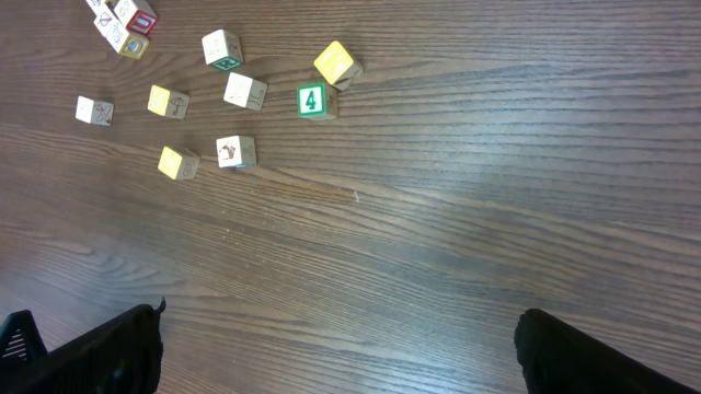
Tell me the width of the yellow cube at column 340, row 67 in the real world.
36 millimetres

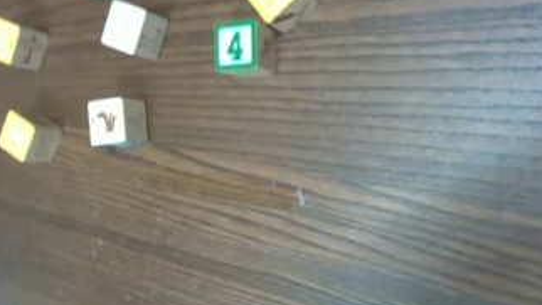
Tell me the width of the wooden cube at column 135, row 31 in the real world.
41 millimetres

